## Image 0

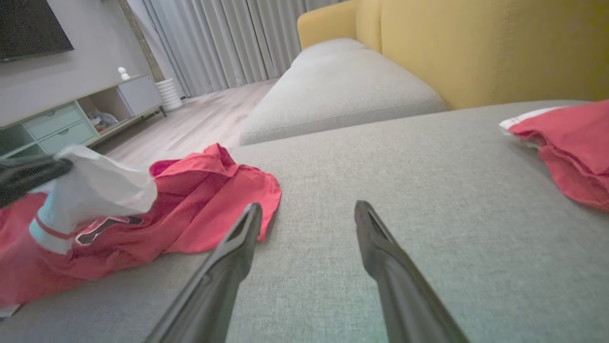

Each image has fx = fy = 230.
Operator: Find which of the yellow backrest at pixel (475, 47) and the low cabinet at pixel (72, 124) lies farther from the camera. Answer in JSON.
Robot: {"result": "low cabinet"}
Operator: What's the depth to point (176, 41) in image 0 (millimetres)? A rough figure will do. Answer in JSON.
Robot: {"result_mm": 3261}
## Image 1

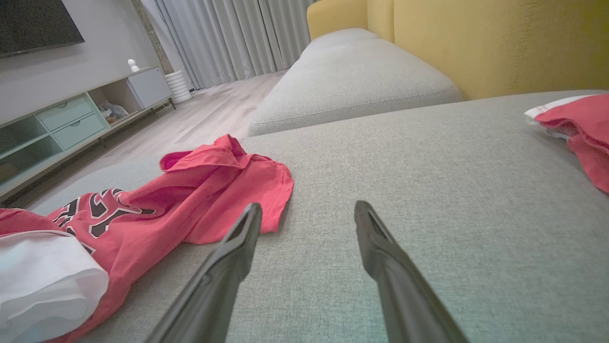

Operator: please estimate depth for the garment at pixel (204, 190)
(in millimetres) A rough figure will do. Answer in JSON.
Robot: {"result_mm": 210}
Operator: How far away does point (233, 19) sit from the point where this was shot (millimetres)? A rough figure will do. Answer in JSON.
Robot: {"result_mm": 3109}
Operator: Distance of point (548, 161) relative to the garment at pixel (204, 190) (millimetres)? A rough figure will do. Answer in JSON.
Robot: {"result_mm": 304}
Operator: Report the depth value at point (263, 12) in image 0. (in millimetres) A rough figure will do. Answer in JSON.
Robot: {"result_mm": 3017}
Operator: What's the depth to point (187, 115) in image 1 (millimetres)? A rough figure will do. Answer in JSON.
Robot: {"result_mm": 2384}
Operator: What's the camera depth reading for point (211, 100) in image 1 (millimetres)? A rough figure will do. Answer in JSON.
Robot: {"result_mm": 2719}
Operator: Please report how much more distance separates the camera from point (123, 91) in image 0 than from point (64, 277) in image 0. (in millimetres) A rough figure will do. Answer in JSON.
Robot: {"result_mm": 2024}
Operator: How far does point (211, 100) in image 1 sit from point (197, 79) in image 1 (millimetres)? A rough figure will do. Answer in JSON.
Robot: {"result_mm": 1253}
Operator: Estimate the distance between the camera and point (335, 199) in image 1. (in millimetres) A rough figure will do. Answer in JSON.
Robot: {"result_mm": 211}
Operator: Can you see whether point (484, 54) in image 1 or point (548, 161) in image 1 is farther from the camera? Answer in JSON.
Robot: {"result": "point (484, 54) in image 1"}
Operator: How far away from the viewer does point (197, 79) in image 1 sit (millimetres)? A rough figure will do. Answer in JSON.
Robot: {"result_mm": 3591}
